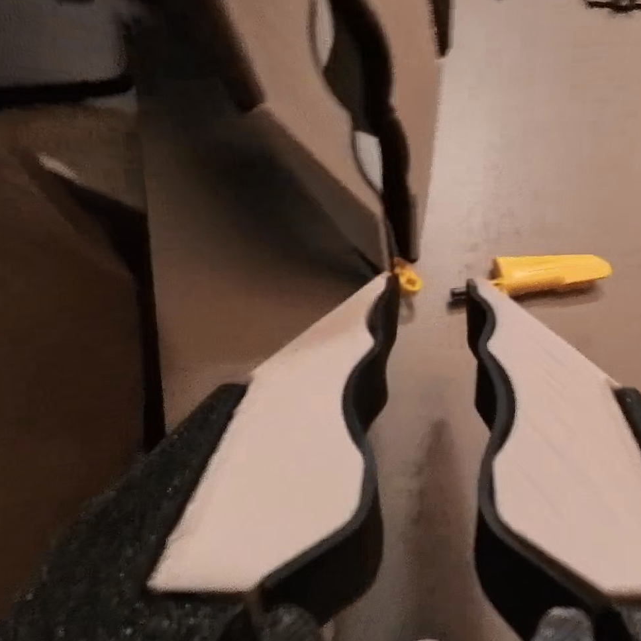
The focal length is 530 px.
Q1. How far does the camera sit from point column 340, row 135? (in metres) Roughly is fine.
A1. The estimated depth of point column 340, row 135 from the camera is 0.16 metres.

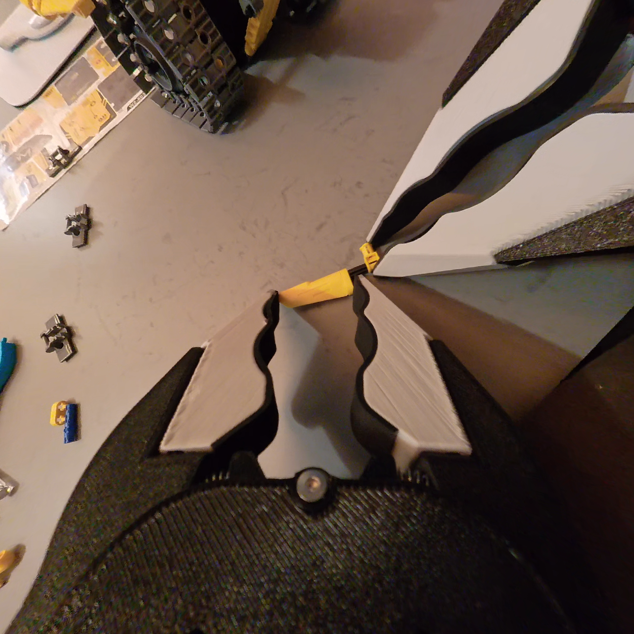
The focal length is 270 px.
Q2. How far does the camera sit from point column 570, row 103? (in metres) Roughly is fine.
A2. The estimated depth of point column 570, row 103 from the camera is 0.08 metres.

